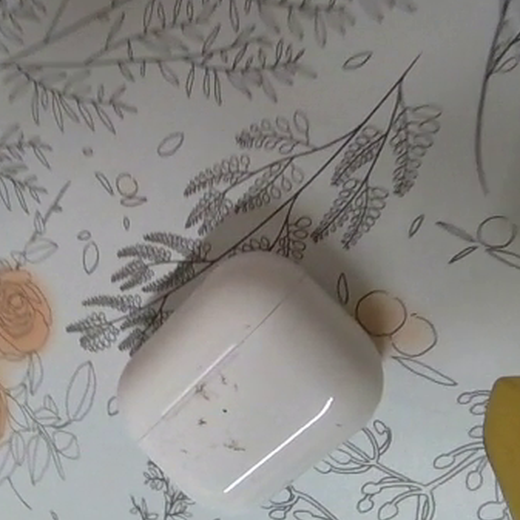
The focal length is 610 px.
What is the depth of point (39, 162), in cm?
16.4
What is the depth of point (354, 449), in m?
0.139
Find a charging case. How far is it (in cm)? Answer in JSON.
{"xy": [246, 389], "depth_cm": 12.4}
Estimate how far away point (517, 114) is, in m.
0.114
